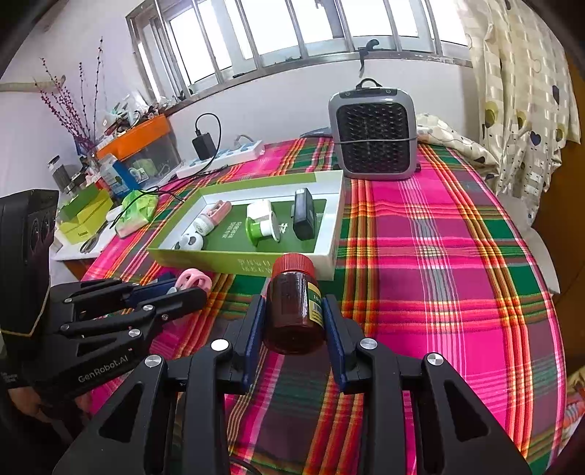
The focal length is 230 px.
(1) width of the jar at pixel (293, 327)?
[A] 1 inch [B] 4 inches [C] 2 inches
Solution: A
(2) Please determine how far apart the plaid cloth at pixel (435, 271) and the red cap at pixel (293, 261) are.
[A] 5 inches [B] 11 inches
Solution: A
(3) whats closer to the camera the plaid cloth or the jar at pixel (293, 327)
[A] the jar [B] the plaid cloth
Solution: A
